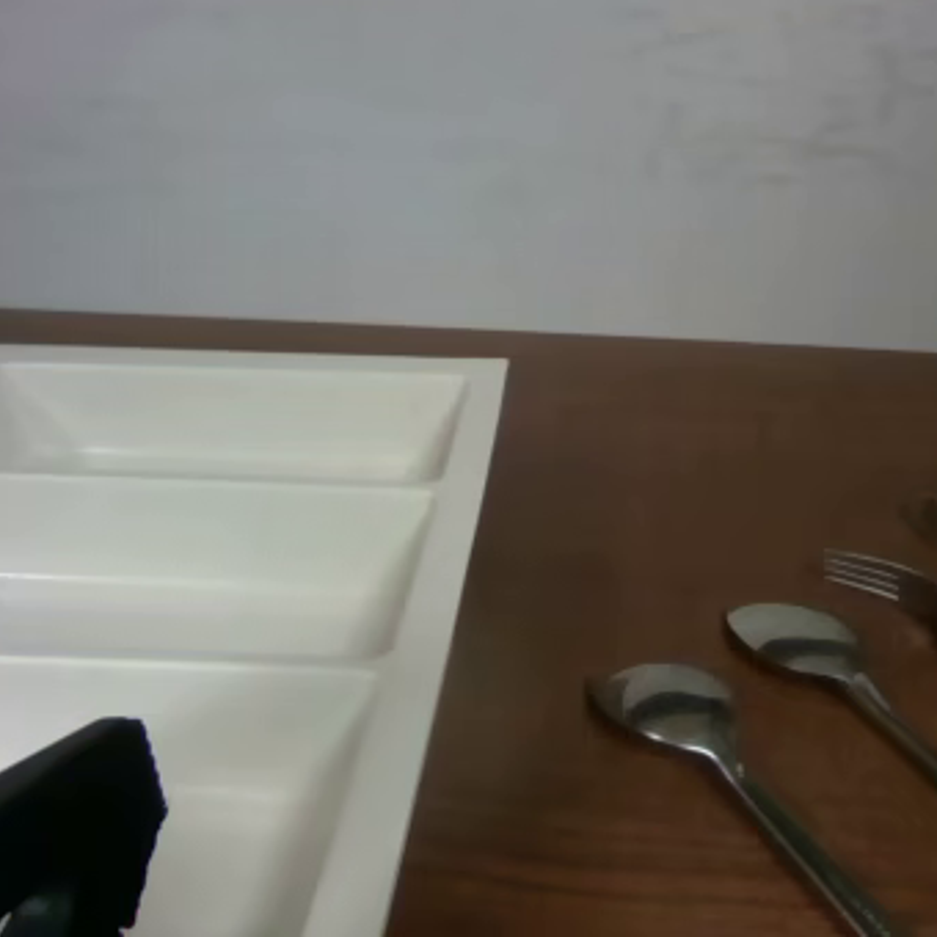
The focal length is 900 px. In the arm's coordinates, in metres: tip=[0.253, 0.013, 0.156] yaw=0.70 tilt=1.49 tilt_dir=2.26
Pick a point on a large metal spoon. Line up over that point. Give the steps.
Large metal spoon: pixel (665, 701)
Where the gripper would land: below the picture
Error right in the picture ≈ 0.037 m
Error up in the picture ≈ 0.171 m
Picture right, in the arm's axes = (cos(yaw), sin(yaw)) = (cos(0.70), sin(0.70)) = (0.765, 0.644)
Picture up, in the arm's axes = (-sin(yaw), cos(yaw)) = (-0.644, 0.765)
Move = error right × picture right + error up × picture up = 0.037 × (0.765, 0.644) + 0.171 × (-0.644, 0.765) = (-0.082, 0.155) m
Target = tip + move = (0.253, 0.013) + (-0.082, 0.155) = (0.171, 0.168) m
Distance to move = √((-0.082)² + 0.155²) = 0.175 m
Lined up before the move (within 0.02 m)? 0.175 ≥ 0.02, so no
